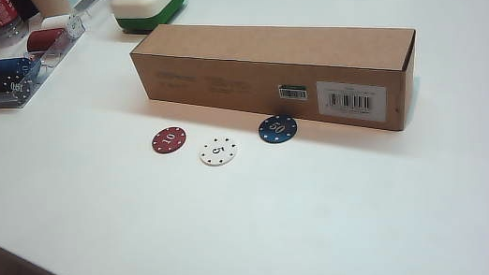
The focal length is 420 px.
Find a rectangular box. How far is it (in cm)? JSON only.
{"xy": [271, 73], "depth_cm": 41.0}
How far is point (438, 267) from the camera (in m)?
0.292
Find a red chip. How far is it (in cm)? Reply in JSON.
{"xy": [168, 140], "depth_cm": 46.2}
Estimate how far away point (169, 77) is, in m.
0.485
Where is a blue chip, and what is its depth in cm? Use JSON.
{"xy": [277, 128], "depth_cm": 42.9}
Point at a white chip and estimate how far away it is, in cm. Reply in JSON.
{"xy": [217, 151], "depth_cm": 42.8}
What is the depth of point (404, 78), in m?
0.350
